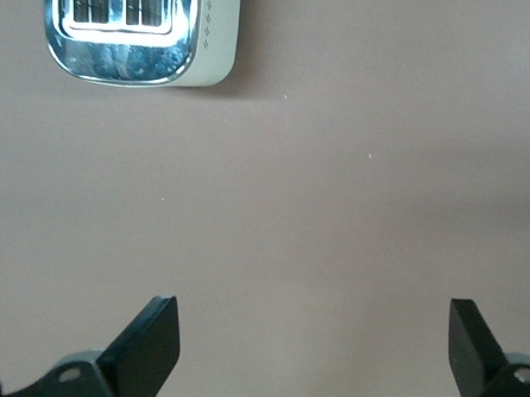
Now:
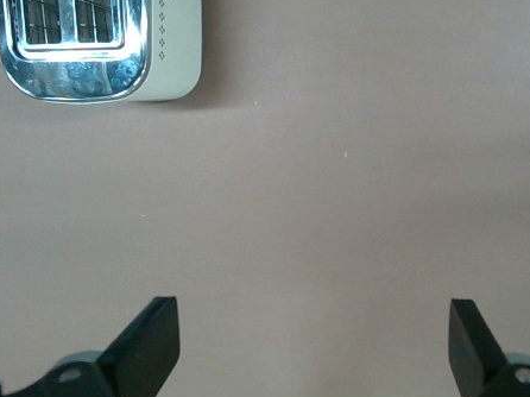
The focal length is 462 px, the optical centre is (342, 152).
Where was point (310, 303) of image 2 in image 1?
[322, 298]
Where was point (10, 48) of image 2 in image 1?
[55, 24]
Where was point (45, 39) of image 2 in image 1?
[89, 18]
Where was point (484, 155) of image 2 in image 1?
[506, 167]
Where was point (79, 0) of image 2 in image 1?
out of view
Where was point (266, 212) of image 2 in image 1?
[286, 205]
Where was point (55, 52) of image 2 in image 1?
[101, 33]
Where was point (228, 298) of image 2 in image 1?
[241, 288]
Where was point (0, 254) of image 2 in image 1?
[15, 226]
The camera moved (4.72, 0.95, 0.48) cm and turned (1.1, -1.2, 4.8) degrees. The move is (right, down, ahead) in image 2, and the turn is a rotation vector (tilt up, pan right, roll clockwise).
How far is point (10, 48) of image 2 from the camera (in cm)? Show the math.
Match in image 1: (55, 24)
Lens distortion: small
Without the rotation = (55, 24) rotated by (-1.1, 1.2, -4.8) degrees = (60, 59)
Shift in x = 60 - 10 = 50 px
Pixels from centre = 60 - 342 = -282 px
Depth = (focal length * move right - pixels from centre * move ahead) / shift = (462 * 4.72 - (-282) * 0.48) / 50 = (2180.64 - (-135.36)) / 50 = 2316 / 50 = 46.3 cm
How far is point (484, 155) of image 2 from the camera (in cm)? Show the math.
Match in image 1: (506, 167)
Lens distortion: small
Without the rotation = (506, 167) rotated by (-1.1, 1.2, -4.8) degrees = (518, 162)
Shift in x = 518 - 484 = 34 px
Pixels from centre = 518 - 342 = 176 px
Depth = (focal length * move right - pixels from centre * move ahead) / shift = (462 * 4.72 - 176 * 0.48) / 34 = (2180.64 - 84.48) / 34 = 2096.16 / 34 = 61.7 cm
